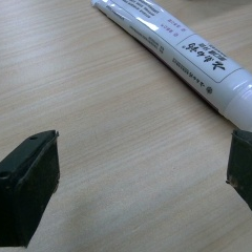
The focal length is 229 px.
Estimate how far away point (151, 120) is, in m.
0.154
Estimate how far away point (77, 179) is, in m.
0.129
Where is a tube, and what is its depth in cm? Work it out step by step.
Location: (189, 55)
Endpoints: (173, 70), (201, 37)
Apparent span = √((201 − 173)² + (70 − 37)²) = 43 px
Real span ≈ 3.0 cm
Depth = focal length × real span / apparent span = 229 × 3.0 / 43 = 16.0 cm
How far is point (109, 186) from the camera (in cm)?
12.7
